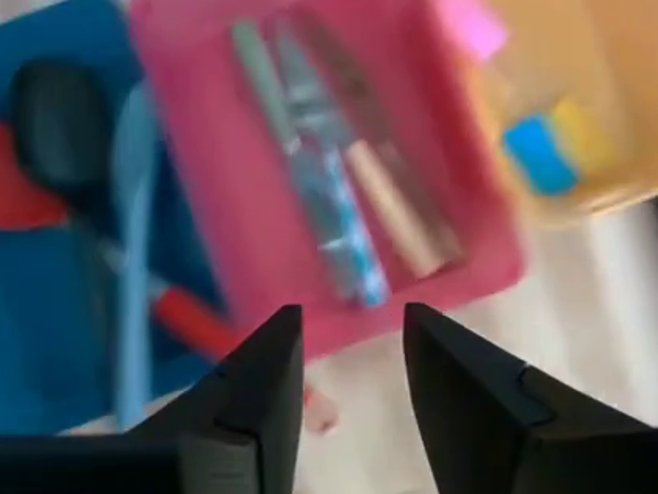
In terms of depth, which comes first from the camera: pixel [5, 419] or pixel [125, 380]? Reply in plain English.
Pixel [125, 380] is closer.
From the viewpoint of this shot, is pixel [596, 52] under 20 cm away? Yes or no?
No
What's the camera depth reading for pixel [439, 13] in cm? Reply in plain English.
The camera is 32.0 cm from pixel [439, 13].
